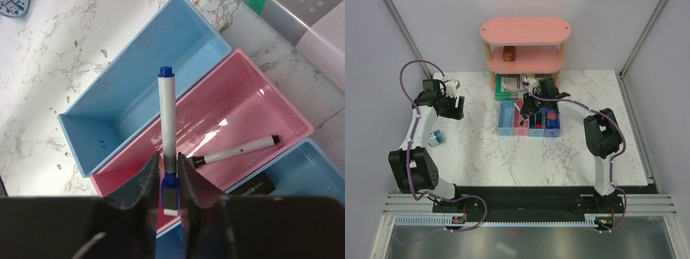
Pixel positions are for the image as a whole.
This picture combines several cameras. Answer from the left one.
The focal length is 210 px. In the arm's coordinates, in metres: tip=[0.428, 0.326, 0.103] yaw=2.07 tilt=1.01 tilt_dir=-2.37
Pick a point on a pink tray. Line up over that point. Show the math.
Pink tray: at (253, 102)
Spot straight below the gripper: (168, 159)
Offset right in the image ≈ 0.056 m
Offset up in the image ≈ 0.053 m
Image right, in the arm's axes = (cos(yaw), sin(yaw)) = (cos(2.07), sin(2.07)) = (-0.479, 0.878)
Image up, in the arm's axes = (-sin(yaw), cos(yaw)) = (-0.878, -0.479)
Move = offset right * image right + offset up * image up = 0.056 * (-0.479, 0.878) + 0.053 * (-0.878, -0.479) = (-0.073, 0.024) m
Target = tip + move = (0.428, 0.326) + (-0.073, 0.024) = (0.355, 0.350) m
Length of the move = sqrt((-0.073)^2 + 0.024^2) = 0.077 m
Lined up to begin with (within 0.02 m)? 0.077 >= 0.02, so no
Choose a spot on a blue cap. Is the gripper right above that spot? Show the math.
Blue cap: at (166, 72)
Spot straight below the gripper: (168, 159)
Offset right in the image ≈ 0.016 m
Offset up in the image ≈ 0.047 m
Image right, in the arm's axes = (cos(yaw), sin(yaw)) = (cos(2.07), sin(2.07)) = (-0.479, 0.878)
Image up, in the arm's axes = (-sin(yaw), cos(yaw)) = (-0.878, -0.479)
Move = offset right * image right + offset up * image up = 0.016 * (-0.479, 0.878) + 0.047 * (-0.878, -0.479) = (-0.049, -0.008) m
Target = tip + move = (0.428, 0.326) + (-0.049, -0.008) = (0.379, 0.318) m
Length of the move = sqrt((-0.049)^2 + (-0.008)^2) = 0.050 m
Lined up (within 0.02 m)? 0.050 >= 0.02, so no
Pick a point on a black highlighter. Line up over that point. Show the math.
Black highlighter: at (258, 186)
Spot straight below the gripper: (168, 159)
Offset right in the image ≈ 0.057 m
Offset up in the image ≈ -0.027 m
Image right, in the arm's axes = (cos(yaw), sin(yaw)) = (cos(2.07), sin(2.07)) = (-0.479, 0.878)
Image up, in the arm's axes = (-sin(yaw), cos(yaw)) = (-0.878, -0.479)
Move = offset right * image right + offset up * image up = 0.057 * (-0.479, 0.878) + (-0.027) * (-0.878, -0.479) = (-0.004, 0.063) m
Target = tip + move = (0.428, 0.326) + (-0.004, 0.063) = (0.424, 0.389) m
Length of the move = sqrt((-0.004)^2 + 0.063^2) = 0.063 m
Lined up to begin with (within 0.02 m)? 0.063 >= 0.02, so no
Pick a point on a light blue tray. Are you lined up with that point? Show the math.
Light blue tray: at (140, 70)
Spot straight below the gripper: (168, 159)
Offset right in the image ≈ -0.054 m
Offset up in the image ≈ 0.091 m
Image right, in the arm's axes = (cos(yaw), sin(yaw)) = (cos(2.07), sin(2.07)) = (-0.479, 0.878)
Image up, in the arm's axes = (-sin(yaw), cos(yaw)) = (-0.878, -0.479)
Move = offset right * image right + offset up * image up = -0.054 * (-0.479, 0.878) + 0.091 * (-0.878, -0.479) = (-0.054, -0.091) m
Target = tip + move = (0.428, 0.326) + (-0.054, -0.091) = (0.374, 0.235) m
Length of the move = sqrt((-0.054)^2 + (-0.091)^2) = 0.106 m
Lined up (within 0.02 m)? 0.106 >= 0.02, so no
